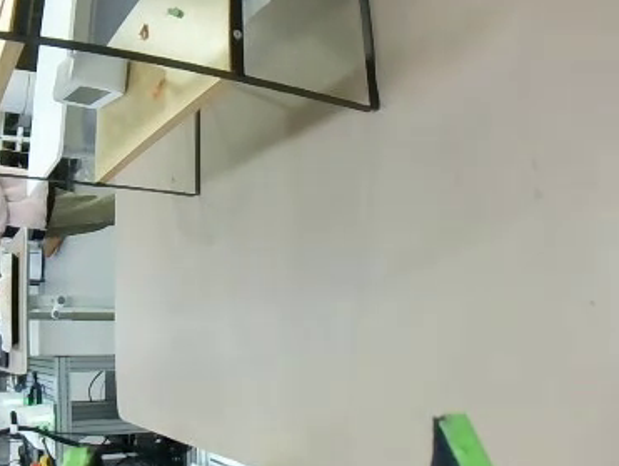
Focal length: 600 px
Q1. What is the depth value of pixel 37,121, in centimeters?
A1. 215.8 cm

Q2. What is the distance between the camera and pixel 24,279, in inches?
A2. 87.9 in

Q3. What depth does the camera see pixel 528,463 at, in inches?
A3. 16.1 in

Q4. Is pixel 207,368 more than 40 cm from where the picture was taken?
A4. Yes

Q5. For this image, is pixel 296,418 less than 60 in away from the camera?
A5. Yes

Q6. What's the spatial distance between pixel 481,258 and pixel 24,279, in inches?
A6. 86.3 in

